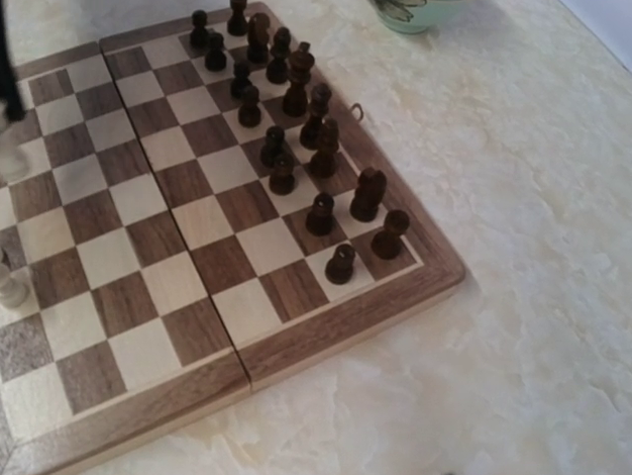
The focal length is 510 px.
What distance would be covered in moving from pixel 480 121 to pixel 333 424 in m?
0.270

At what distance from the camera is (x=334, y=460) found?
0.261m

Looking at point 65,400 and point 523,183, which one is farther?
point 523,183

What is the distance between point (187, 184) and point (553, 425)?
26.7 centimetres

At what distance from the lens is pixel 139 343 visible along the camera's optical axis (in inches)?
10.03

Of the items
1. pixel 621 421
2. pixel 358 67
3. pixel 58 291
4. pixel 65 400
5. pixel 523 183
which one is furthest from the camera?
pixel 358 67

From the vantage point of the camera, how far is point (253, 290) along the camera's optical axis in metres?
0.278

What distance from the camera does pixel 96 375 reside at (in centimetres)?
24.3

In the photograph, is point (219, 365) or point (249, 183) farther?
point (249, 183)

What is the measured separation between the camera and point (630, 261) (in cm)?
35.6

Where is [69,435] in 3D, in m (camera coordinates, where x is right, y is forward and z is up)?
(-0.120, 0.226, -0.096)

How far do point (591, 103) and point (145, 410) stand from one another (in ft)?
1.490

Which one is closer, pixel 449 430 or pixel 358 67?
pixel 449 430

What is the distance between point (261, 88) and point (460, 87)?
0.585 ft

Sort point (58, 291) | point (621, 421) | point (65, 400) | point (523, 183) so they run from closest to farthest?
point (65, 400) < point (58, 291) < point (621, 421) < point (523, 183)

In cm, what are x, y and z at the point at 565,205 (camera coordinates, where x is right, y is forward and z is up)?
(19.2, 37.4, 2.5)

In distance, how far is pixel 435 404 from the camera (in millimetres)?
284

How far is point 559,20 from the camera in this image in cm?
51.6

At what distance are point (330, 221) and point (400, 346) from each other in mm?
84

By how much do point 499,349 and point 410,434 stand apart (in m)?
0.080

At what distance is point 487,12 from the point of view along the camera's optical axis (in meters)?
0.498

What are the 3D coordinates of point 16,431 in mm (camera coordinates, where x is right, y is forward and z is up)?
(-147, 223, -95)

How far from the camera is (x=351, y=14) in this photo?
46.2cm
